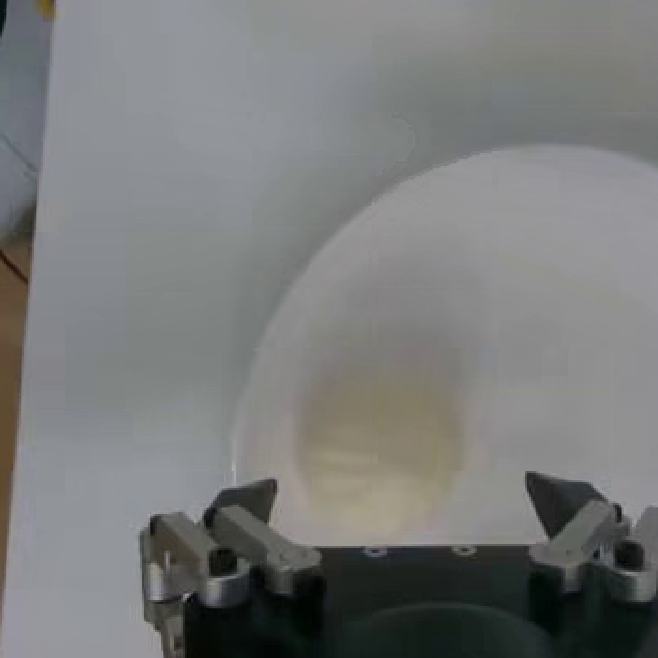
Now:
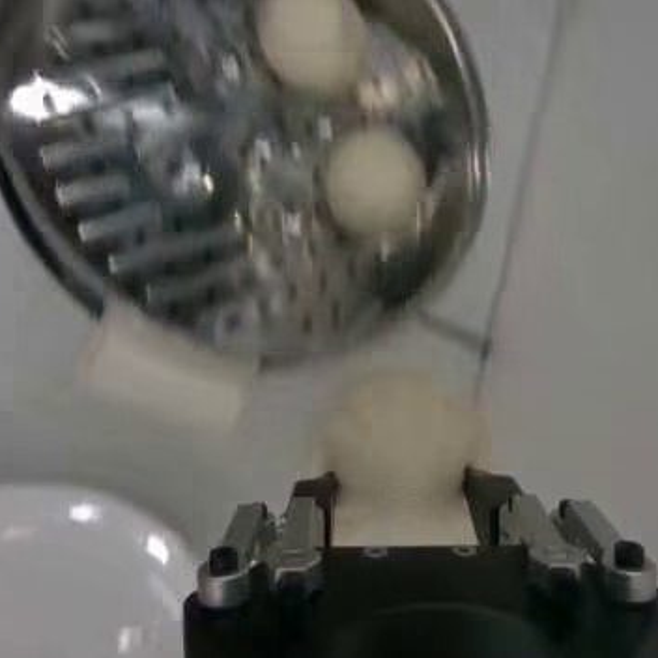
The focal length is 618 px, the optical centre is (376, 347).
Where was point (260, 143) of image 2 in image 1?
out of view
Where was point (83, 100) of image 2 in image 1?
out of view
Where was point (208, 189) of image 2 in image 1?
out of view
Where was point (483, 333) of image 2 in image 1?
out of view
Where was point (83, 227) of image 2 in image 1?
out of view
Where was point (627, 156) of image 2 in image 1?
out of view
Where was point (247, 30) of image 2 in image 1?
out of view
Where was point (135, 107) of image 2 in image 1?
out of view
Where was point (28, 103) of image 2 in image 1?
out of view
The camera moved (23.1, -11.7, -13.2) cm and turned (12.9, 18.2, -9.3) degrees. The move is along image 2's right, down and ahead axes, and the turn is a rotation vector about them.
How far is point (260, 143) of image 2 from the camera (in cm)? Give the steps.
Match in image 1: out of view, so can't triangulate
Depth by eye ≈ 41.7 cm
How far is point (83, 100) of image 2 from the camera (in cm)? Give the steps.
Match in image 1: out of view, so can't triangulate
Depth by eye ≈ 36.2 cm
